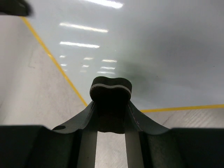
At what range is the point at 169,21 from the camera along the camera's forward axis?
0.153m

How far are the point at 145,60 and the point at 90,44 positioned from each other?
7.9 cm

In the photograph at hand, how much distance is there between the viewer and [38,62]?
14.39 inches

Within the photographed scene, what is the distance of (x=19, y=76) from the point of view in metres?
0.397

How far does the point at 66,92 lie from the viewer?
0.323m

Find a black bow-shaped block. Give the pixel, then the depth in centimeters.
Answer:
(111, 92), 13.4 centimeters

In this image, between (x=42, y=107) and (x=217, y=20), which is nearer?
(x=217, y=20)

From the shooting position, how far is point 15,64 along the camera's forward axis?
0.406m

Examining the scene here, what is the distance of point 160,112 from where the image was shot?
0.773ft

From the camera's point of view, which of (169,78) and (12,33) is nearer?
(169,78)

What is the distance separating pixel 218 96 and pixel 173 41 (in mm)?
109

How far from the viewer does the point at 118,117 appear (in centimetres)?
14.1

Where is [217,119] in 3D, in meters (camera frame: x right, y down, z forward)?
(0.163, 0.052, 0.208)

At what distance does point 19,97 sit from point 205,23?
45.7cm

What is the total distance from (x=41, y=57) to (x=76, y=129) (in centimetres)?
35.2

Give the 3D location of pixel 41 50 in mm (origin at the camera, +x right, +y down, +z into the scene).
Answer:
(-187, -94, 361)

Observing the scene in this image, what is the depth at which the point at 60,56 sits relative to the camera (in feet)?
0.685

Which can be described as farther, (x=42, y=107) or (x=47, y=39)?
(x=42, y=107)
